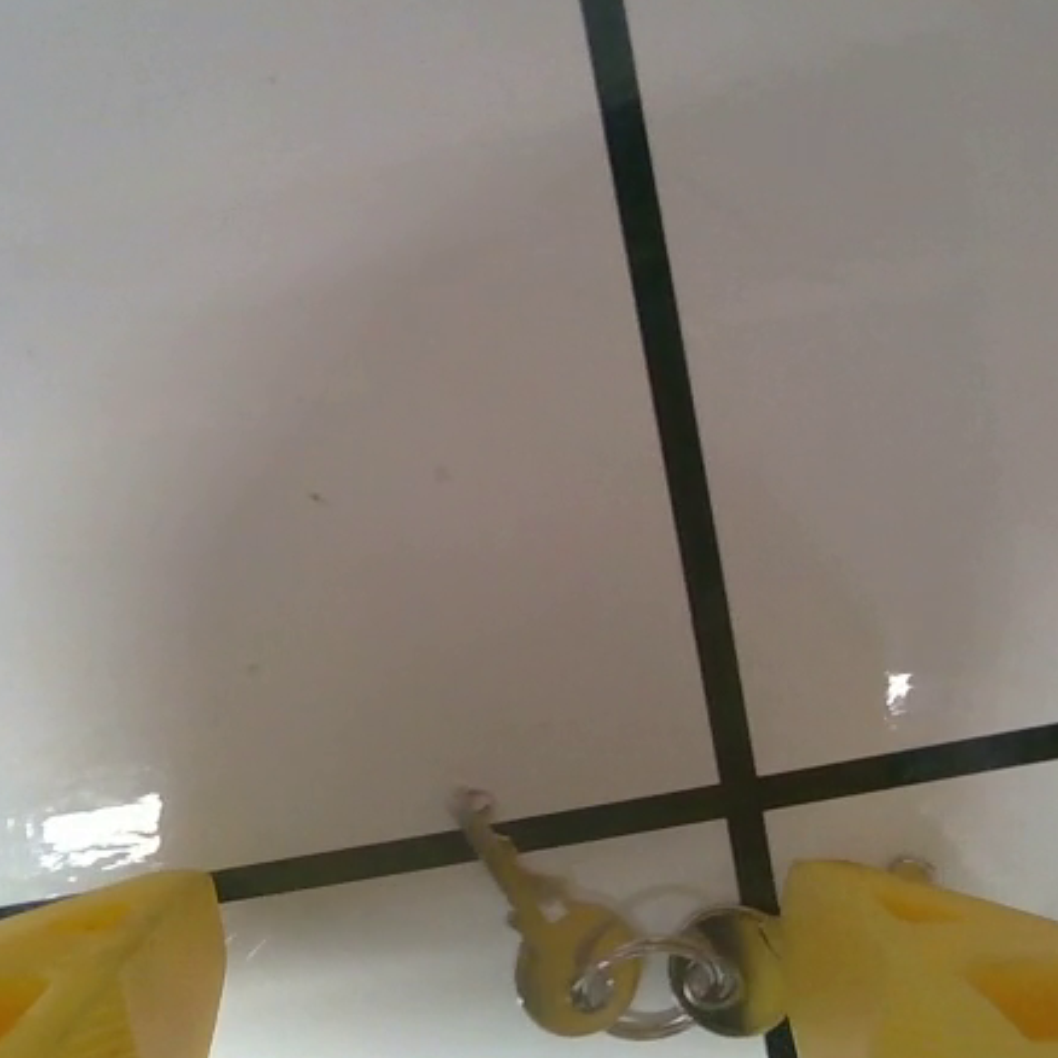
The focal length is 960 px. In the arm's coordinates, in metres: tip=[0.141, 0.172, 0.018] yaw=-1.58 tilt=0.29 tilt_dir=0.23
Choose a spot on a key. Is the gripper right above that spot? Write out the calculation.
Key: pixel (566, 933)
Where the gripper would land: (504, 862)
Error right in the image: about 0.007 m
Error up in the image: about -0.009 m
Image right, in the arm's axes = (cos(yaw), sin(yaw)) = (cos(-1.58), sin(-1.58)) = (-0.009, -1.000)
Image up, in the arm's axes = (-sin(yaw), cos(yaw)) = (1.000, -0.009)
Move = error right * image right + error up * image up = 0.007 * (-0.009, -1.000) + (-0.009) * (1.000, -0.009) = (-0.009, -0.007) m
New position = tip + move = (0.141, 0.172) + (-0.009, -0.007) = (0.132, 0.165) m
Distance to move = sqrt((-0.009)^2 + (-0.007)^2) = 0.011 m
Lined up (within 0.02 m)? 0.011 < 0.02, so yes
